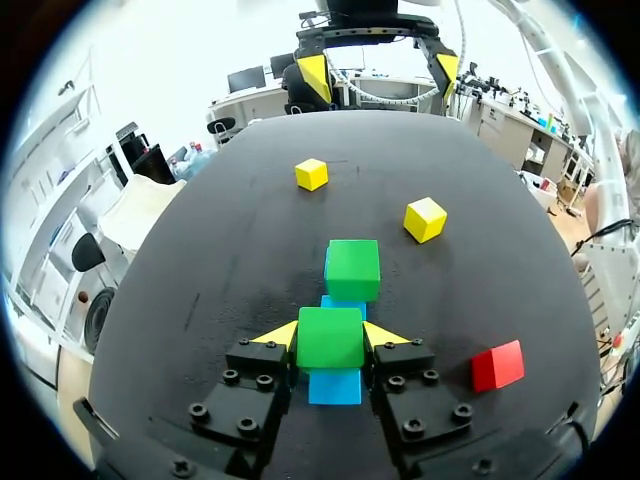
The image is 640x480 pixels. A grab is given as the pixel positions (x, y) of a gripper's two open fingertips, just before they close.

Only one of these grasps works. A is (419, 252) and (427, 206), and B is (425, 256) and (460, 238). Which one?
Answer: A

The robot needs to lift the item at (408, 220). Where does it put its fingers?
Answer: [[399, 206], [447, 249]]

